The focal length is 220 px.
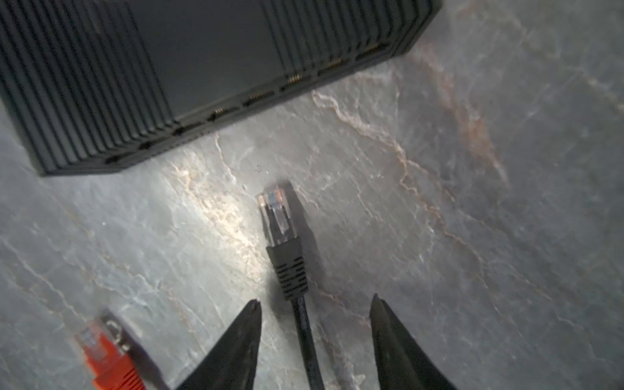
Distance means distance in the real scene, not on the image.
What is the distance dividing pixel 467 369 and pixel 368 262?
7.3 centimetres

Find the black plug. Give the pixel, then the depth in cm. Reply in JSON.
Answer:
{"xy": [279, 219], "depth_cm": 9.3}

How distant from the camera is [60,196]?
0.336 ft

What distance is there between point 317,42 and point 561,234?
0.431 ft

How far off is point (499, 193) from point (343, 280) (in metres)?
0.079

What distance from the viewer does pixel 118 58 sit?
70 mm

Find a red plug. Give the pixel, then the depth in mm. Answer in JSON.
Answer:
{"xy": [105, 357], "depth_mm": 103}

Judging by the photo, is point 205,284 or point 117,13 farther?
point 205,284

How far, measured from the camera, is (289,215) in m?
0.095

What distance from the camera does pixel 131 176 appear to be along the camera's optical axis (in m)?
0.101

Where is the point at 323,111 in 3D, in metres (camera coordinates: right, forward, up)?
(0.003, 0.095, 0.031)

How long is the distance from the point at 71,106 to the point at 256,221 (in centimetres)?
7.3

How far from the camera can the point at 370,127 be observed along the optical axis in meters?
0.096

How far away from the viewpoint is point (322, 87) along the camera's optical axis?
94 millimetres

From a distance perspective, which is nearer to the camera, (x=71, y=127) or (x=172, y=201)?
(x=71, y=127)

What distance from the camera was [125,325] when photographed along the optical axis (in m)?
0.110

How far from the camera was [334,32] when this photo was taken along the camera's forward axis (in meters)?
0.068

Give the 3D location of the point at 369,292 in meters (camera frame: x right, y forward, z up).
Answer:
(0.026, 0.105, -0.047)
